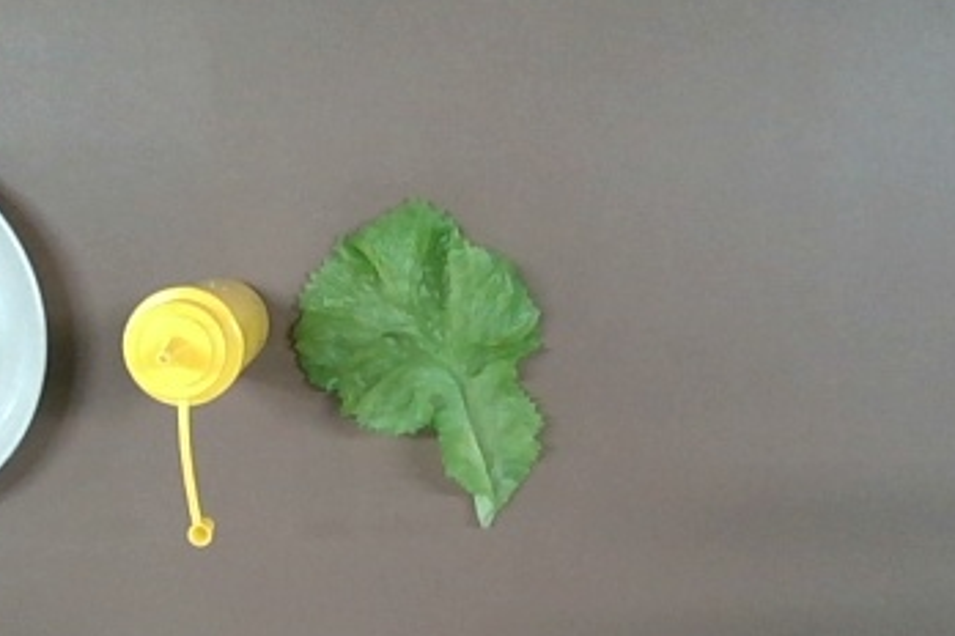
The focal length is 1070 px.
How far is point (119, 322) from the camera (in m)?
0.561
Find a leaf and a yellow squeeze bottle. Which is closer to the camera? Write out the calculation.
Leaf: pixel (418, 322), depth ≈ 54.5 cm
Yellow squeeze bottle: pixel (198, 335), depth ≈ 41.0 cm
Depths: 41.0 < 54.5
Closer to the camera: yellow squeeze bottle
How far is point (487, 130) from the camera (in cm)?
53.9
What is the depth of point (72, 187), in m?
0.547
